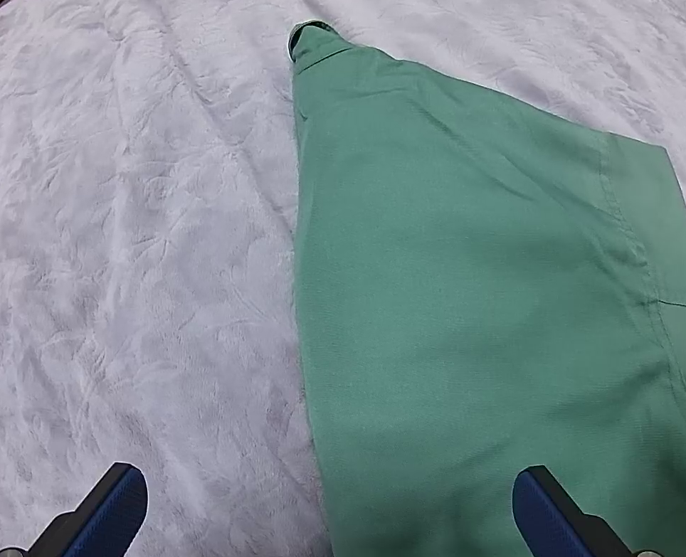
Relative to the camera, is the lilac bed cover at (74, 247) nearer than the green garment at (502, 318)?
No
